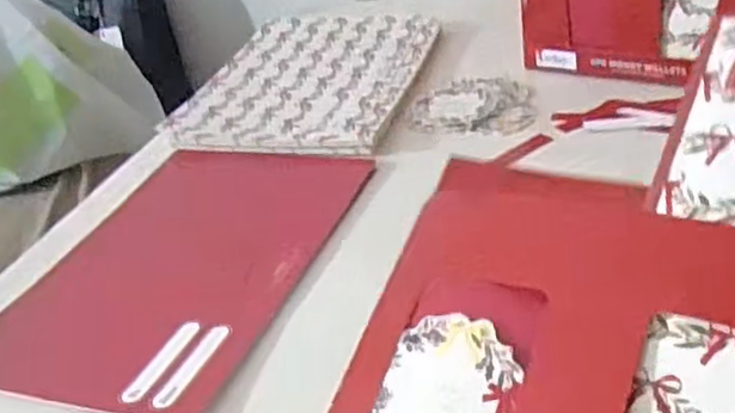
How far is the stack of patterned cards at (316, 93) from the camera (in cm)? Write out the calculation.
Opposite edges: (159, 129), (439, 25)
Real span ≈ 26.7 cm
Apparent span = √((439 - 159)² + (129 - 25)²) = 299 px
Focal length ≈ 810 px
Depth = focal length · real span / apparent span = 810 · 26.7 / 299 = 72.3 cm
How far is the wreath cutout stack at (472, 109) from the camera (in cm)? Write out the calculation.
Opposite edges: (409, 109), (536, 108)
Real span ≈ 10.3 cm
Apparent span = √((536 - 409)² + (109 - 108)²) = 127 px
Depth = focal length · real span / apparent span = 810 · 10.3 / 127 = 65.7 cm
